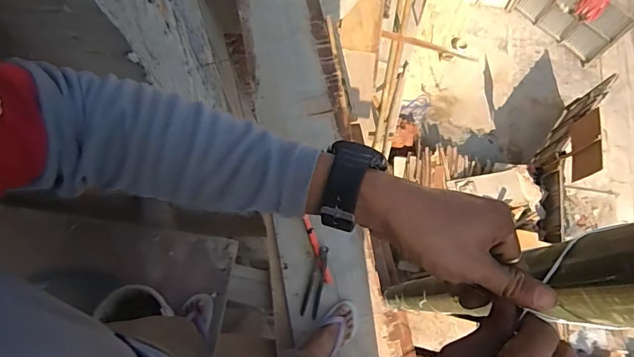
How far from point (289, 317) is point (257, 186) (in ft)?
3.658

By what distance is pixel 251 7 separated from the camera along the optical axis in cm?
170.8

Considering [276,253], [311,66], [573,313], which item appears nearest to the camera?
[573,313]

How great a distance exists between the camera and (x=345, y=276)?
1329mm

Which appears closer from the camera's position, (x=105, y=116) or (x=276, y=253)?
(x=105, y=116)

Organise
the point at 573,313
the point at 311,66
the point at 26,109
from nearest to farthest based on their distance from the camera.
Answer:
the point at 26,109, the point at 573,313, the point at 311,66

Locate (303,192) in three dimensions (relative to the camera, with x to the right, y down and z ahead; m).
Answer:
(-0.010, 0.010, 0.289)

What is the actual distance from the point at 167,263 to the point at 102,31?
3.364ft

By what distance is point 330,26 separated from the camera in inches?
64.21

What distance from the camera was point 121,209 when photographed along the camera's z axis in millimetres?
1739

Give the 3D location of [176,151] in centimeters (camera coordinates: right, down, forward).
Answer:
(-9.9, -1.9, 28.9)

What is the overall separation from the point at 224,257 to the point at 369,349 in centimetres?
56.0

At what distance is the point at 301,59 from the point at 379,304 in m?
0.961

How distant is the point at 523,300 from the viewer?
0.281m

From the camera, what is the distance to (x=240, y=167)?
291 mm

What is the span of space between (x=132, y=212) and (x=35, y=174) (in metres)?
1.583

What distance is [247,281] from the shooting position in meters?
1.407

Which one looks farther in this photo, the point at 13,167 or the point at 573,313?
the point at 573,313

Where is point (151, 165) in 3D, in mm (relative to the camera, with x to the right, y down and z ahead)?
(-118, -9, 296)

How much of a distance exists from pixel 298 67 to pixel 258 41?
20.0 cm

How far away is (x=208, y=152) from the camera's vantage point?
290 mm

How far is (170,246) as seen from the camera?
142.8 centimetres

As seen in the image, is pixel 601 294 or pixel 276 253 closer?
pixel 601 294
